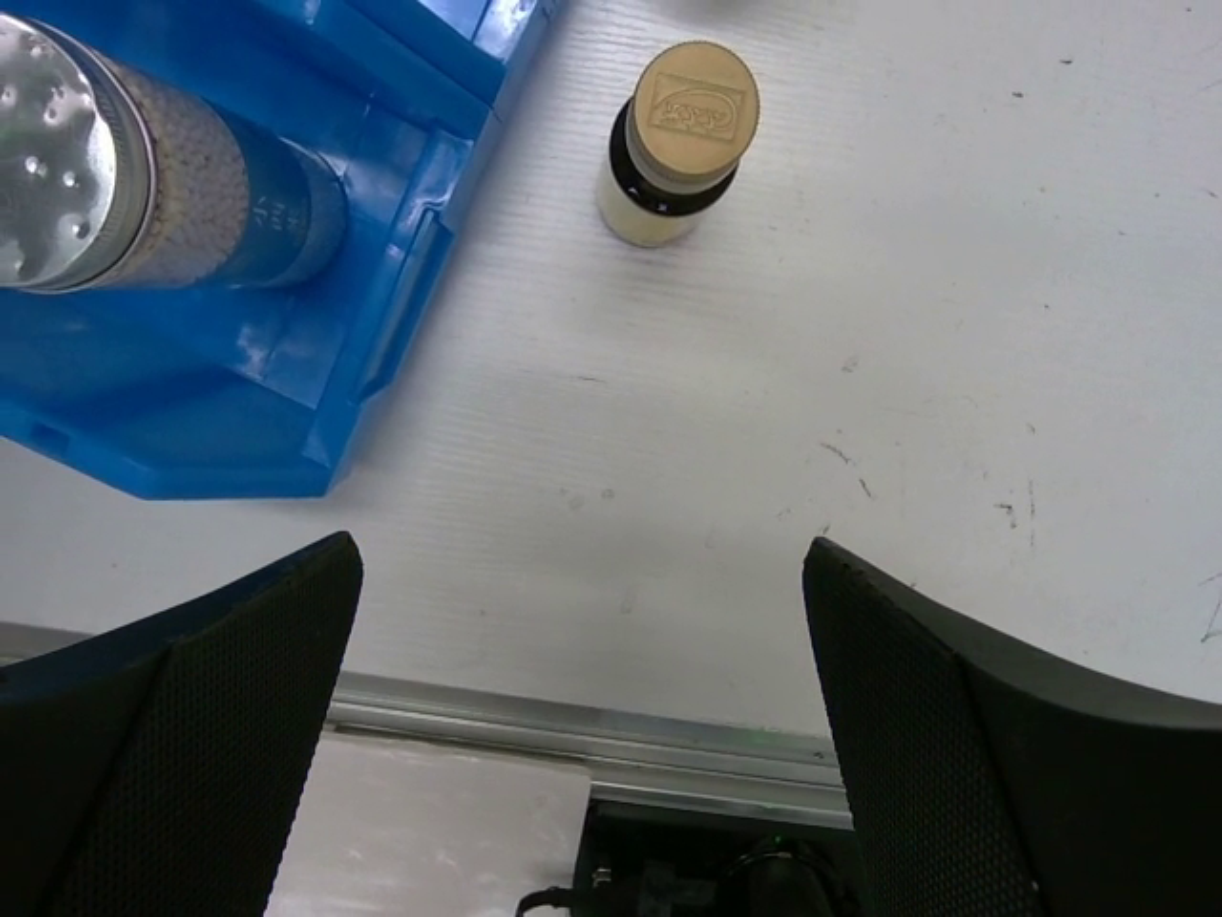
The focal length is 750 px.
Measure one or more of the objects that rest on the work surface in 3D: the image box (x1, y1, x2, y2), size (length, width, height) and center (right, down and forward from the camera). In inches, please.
small bottle with gold cap: [598, 42, 760, 246], [1.4, 1.2, 5.9], [0.5, -3.4, 9.2] in

